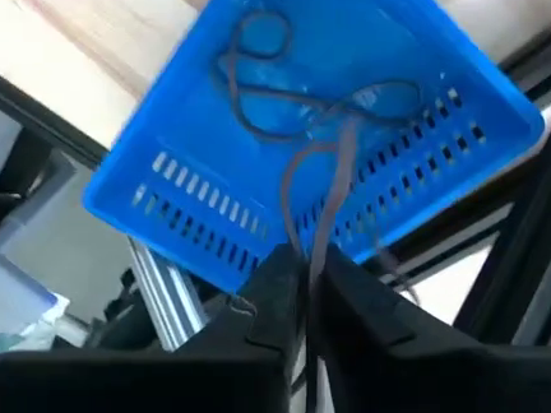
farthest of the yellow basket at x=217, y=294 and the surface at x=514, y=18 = Not in the image
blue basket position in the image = x=287, y=120
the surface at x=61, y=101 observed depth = 24.0 cm
